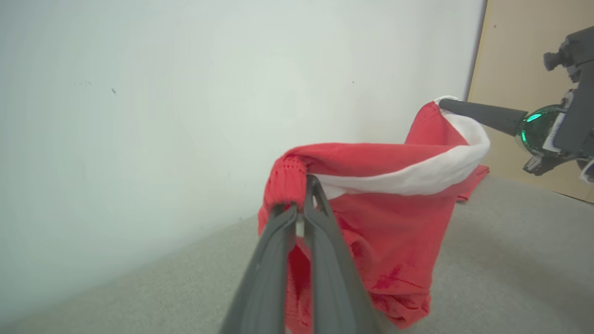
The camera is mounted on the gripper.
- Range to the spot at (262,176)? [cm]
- 58.1 cm
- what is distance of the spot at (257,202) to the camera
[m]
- 0.594 m
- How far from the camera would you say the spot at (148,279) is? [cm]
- 32.0 cm
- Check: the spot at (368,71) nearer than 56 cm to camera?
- no
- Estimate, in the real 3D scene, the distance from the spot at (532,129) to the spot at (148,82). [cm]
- 53.5 cm
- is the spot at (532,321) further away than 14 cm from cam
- yes
